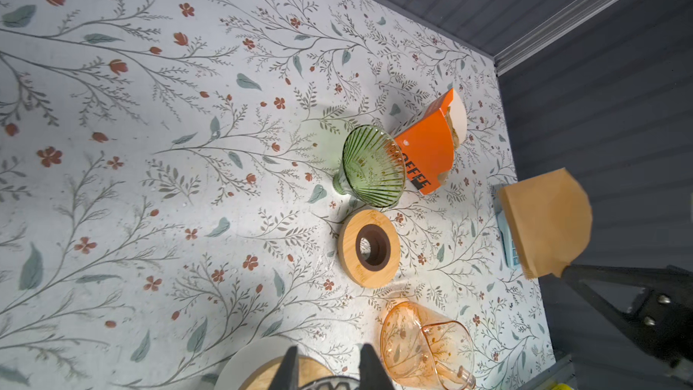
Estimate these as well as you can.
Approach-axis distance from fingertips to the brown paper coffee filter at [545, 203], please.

6.5 inches

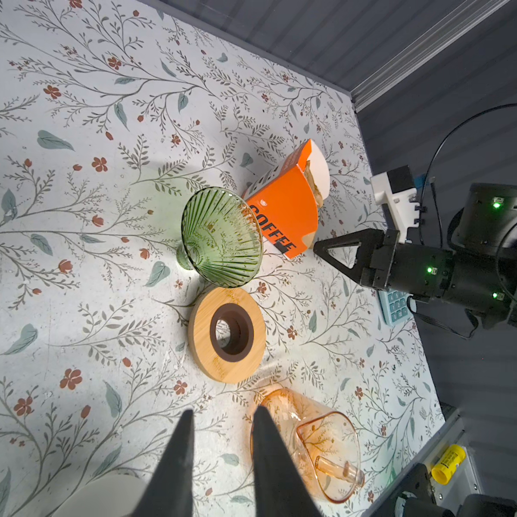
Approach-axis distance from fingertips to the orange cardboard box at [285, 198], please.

11.2 inches

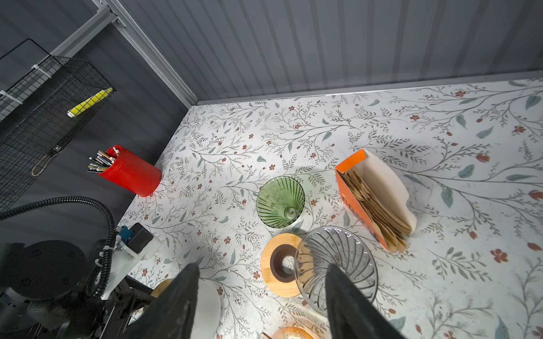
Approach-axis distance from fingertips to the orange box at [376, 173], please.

7.9 inches

